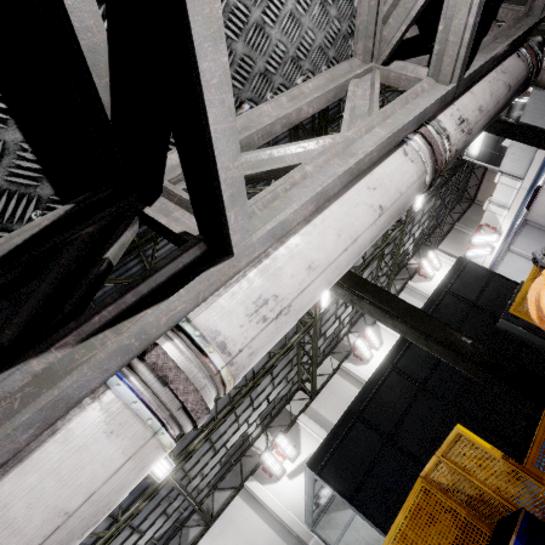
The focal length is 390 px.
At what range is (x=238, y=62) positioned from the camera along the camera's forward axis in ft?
6.82

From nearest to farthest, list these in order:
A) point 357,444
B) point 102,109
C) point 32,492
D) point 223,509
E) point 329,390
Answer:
point 32,492 < point 102,109 < point 357,444 < point 223,509 < point 329,390

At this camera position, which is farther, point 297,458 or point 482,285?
point 297,458

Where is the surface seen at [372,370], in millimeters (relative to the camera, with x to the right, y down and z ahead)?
(5931, 5783, 22539)

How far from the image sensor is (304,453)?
19800mm

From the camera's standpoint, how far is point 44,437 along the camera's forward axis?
1227mm

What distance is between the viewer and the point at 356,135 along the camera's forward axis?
207 cm

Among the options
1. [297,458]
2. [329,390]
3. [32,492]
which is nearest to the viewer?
[32,492]

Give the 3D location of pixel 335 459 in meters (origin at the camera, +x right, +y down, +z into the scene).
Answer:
(1.73, 5.02, 10.40)

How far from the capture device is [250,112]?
2.27 m

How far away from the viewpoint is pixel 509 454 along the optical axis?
10.1 metres

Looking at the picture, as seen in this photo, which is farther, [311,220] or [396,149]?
[396,149]

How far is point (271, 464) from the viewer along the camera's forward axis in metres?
19.0

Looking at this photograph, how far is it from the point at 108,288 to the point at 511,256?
28859 millimetres

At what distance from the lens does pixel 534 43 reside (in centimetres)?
335

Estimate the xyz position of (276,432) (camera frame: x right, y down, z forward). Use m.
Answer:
(0.27, 8.46, 20.67)

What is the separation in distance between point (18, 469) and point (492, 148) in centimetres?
3447

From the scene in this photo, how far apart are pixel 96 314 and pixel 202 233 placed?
1.56ft

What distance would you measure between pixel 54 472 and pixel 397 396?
11.6 meters

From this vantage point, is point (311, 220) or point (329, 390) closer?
point (311, 220)

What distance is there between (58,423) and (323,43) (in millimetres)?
2528

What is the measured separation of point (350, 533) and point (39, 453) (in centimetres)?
1799

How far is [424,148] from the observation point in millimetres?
2303
